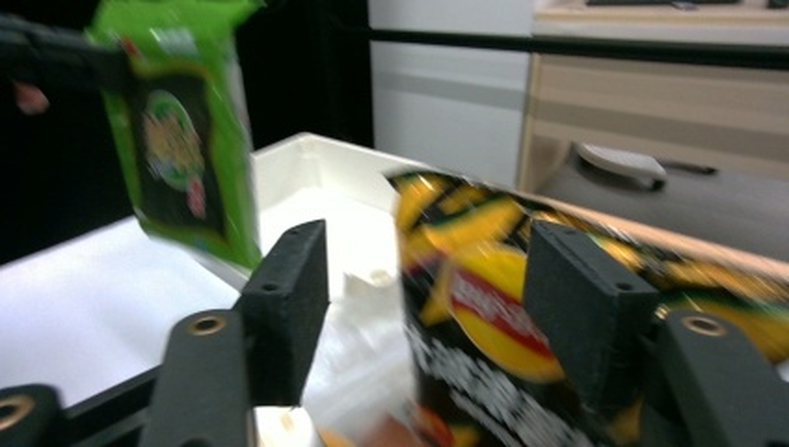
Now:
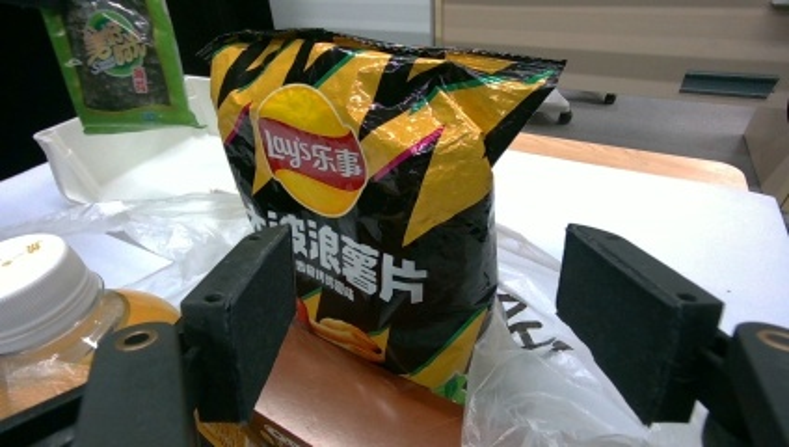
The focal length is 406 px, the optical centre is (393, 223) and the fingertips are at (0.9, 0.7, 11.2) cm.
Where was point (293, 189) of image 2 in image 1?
[473, 333]
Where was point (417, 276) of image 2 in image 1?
out of view
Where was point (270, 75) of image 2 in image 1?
[477, 229]
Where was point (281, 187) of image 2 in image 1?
[460, 328]
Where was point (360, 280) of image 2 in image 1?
[539, 446]
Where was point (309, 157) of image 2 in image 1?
[506, 315]
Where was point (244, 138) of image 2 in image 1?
[428, 273]
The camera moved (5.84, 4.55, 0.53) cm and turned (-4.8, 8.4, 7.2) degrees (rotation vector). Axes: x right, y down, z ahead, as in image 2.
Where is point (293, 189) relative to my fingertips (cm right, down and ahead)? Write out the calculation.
Match in image 1: (473, 333)
Lens distortion: small
With the camera's turn undone = (473, 333) rotated by (4.8, -8.4, -7.2) degrees = (422, 289)
Disparity in x = 422 - 293 = 129 px
Pixels from centre = 422 - 393 = 29 px
Depth = (focal length * move right - pixels from centre * move ahead) / disparity = (406 * 5.84 - 29 * 0.53) / 129 = (2371.04 - 15.37) / 129 = 2355.67 / 129 = 18.3 cm
Right of the camera = (x - centre x) * depth / focal length = (293 - 393) * 18.3 / 406 = -4.5 cm
Down from the camera = (y - centre y) * depth / focal length = (189 - 223) * 18.3 / 406 = -1.5 cm
From the fingertips = (right, down, depth) - fingertips = (-4.5, -1.5, 18.3) - (0.9, 0.7, 11.2) = (-5.4, -2.2, 7.1) cm
If I closed now, would that point be between the fingertips? no
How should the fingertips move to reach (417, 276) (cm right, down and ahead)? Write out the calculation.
Match in image 1: out of view, so can't triangulate
Depth ~ 15.8 cm
Right of the camera = (x - centre x) * depth / focal length = (417 - 393) * 15.8 / 406 = 0.9 cm
Down from the camera = (y - centre y) * depth / focal length = (276 - 223) * 15.8 / 406 = 2.1 cm
From the fingertips = (right, down, depth) - fingertips = (0.9, 2.1, 15.8) - (0.9, 0.7, 11.2) = (0.0, 1.4, 4.6) cm
If I closed now, would that point be between the fingertips? no
